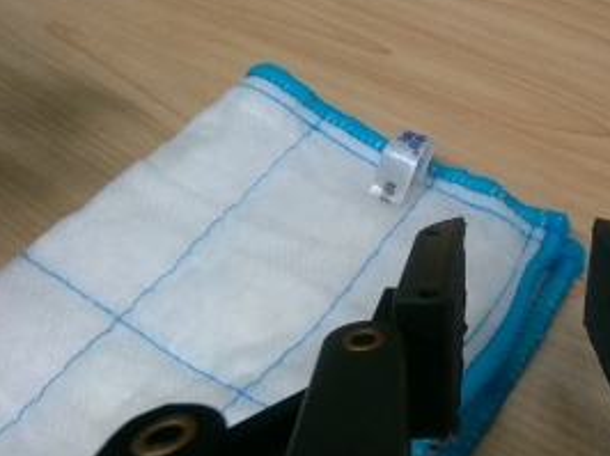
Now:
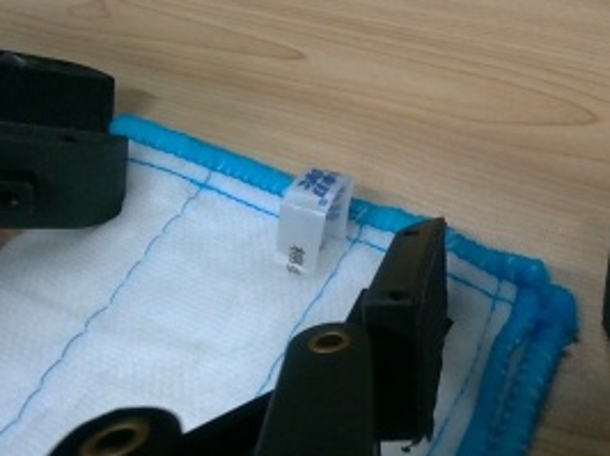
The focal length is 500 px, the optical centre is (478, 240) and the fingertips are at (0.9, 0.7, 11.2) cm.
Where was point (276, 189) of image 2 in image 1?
[371, 142]
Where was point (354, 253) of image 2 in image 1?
[428, 194]
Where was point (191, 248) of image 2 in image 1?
[306, 171]
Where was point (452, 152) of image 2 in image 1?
[502, 140]
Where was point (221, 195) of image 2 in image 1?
[328, 138]
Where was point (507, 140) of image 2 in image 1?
[544, 138]
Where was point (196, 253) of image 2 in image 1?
[310, 175]
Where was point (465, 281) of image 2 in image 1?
[510, 221]
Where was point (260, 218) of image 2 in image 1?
[357, 160]
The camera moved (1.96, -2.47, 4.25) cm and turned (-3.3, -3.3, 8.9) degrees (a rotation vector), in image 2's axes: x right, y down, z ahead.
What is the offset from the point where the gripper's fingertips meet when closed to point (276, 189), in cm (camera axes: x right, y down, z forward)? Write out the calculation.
Same point in image 1: (371, 142)
Lens distortion: small
Without the rotation = (371, 142) rotated by (3.3, 3.3, -8.9) degrees = (384, 129)
Parallax in x = 384 - 276 = 108 px
Pixels from centre = 384 - 478 = -94 px
Depth = (focal length × move right - pixels from centre × move ahead) / parallax = (500 × 1.96 - (-94) × 4.25) / 108 = (980 - (-399.5)) / 108 = 1379.5 / 108 = 12.8 cm
Right of the camera = (x - centre x) × depth / focal length = (276 - 478) × 12.8 / 500 = -5.2 cm
Down from the camera = (y - centre y) × depth / focal length = (189 - 240) × 12.8 / 500 = -1.3 cm
From the fingertips = (right, down, depth) - fingertips = (-5.2, -1.3, 12.8) - (0.9, 0.7, 11.2) = (-6.1, -2.0, 1.6) cm
If I closed now, would that point be between the fingertips? no
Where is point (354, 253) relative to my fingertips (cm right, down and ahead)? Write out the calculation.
Same point in image 1: (428, 194)
Lens distortion: small
Without the rotation = (428, 194) rotated by (3.3, 3.3, -8.9) degrees = (448, 171)
Parallax in x = 448 - 354 = 94 px
Pixels from centre = 448 - 478 = -30 px
Depth = (focal length × move right - pixels from centre × move ahead) / parallax = (500 × 1.96 - (-30) × 4.25) / 94 = (980 - (-127.5)) / 94 = 1107.5 / 94 = 11.8 cm
Right of the camera = (x - centre x) × depth / focal length = (354 - 478) × 11.8 / 500 = -2.9 cm
Down from the camera = (y - centre y) × depth / focal length = (253 - 240) × 11.8 / 500 = 0.3 cm
From the fingertips = (right, down, depth) - fingertips = (-2.9, 0.3, 11.8) - (0.9, 0.7, 11.2) = (-3.8, -0.4, 0.6) cm
If I closed now, would that point be between the fingertips? maybe
